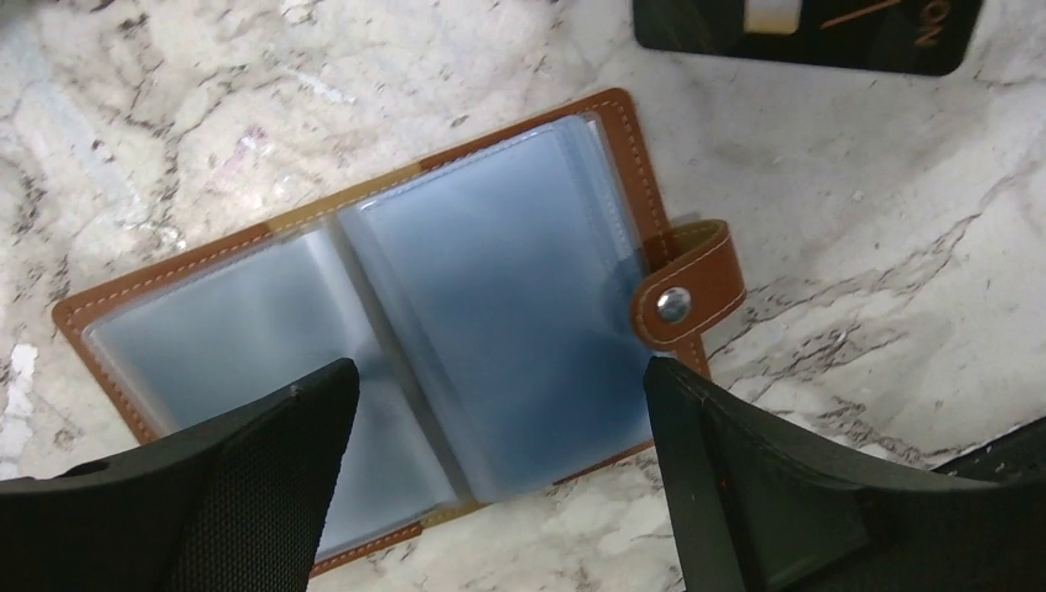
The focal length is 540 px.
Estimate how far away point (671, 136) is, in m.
0.147
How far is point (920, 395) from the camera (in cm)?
17.8
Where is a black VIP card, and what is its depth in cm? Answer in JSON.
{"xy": [891, 36], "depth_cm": 7.4}
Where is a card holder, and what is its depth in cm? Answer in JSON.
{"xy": [466, 274], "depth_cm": 14.7}
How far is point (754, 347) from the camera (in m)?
0.167
